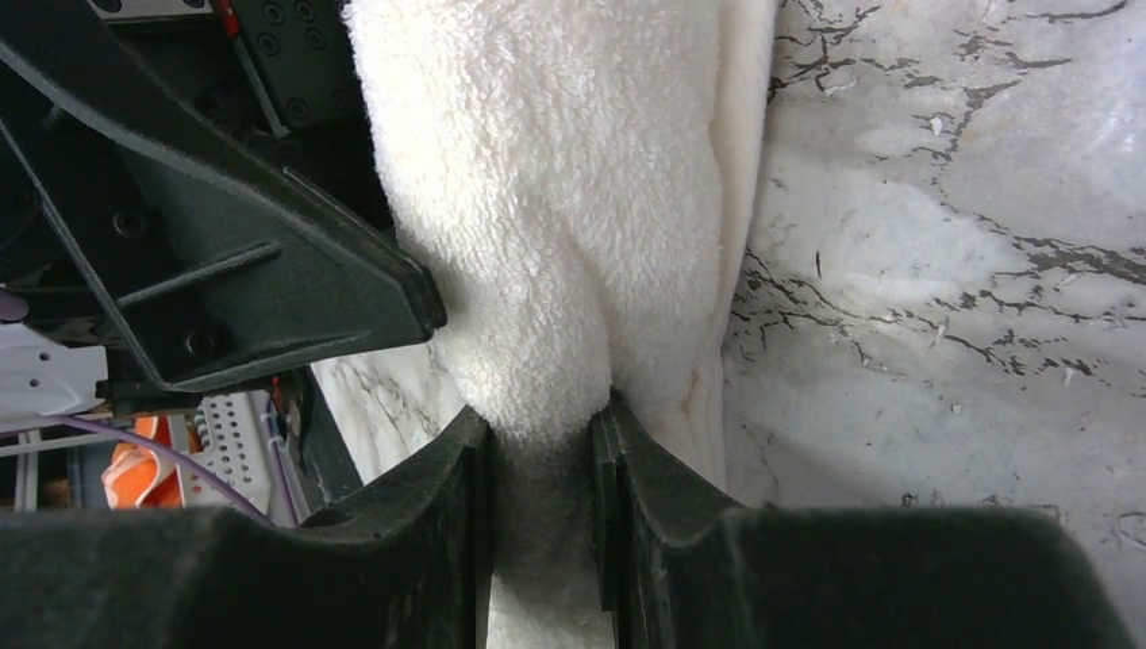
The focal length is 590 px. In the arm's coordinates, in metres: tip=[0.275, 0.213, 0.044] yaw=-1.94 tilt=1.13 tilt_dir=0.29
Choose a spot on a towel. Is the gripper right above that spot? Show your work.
Towel: pixel (566, 114)
Going straight down, the gripper lands at: (645, 385)
Error right in the image: about 0.031 m (as if seen from straight overhead; perspective puts the point's pixel left of the landing spot)
Error up in the image: about 0.061 m
Image right, in the arm's axes = (cos(yaw), sin(yaw)) = (cos(-1.94), sin(-1.94)) = (-0.361, -0.933)
Image up, in the arm's axes = (-sin(yaw), cos(yaw)) = (0.933, -0.361)
Move = error right * image right + error up * image up = 0.031 * (-0.361, -0.933) + 0.061 * (0.933, -0.361) = (0.046, -0.051) m
Goal = tip + move = (0.275, 0.213) + (0.046, -0.051) = (0.321, 0.162) m
Length of the move = sqrt(0.046^2 + (-0.051)^2) = 0.069 m
Lined up (within 0.02 m)? 0.069 >= 0.02, so no
